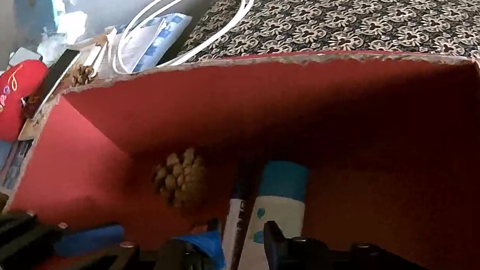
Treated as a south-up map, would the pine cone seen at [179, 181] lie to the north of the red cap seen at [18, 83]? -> Yes.
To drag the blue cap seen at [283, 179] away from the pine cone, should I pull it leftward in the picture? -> No.
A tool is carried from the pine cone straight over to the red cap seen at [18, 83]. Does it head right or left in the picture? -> Left.
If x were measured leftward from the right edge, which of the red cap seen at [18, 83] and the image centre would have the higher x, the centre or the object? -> The object.
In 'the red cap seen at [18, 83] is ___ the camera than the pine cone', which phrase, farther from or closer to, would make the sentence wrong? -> Closer to.
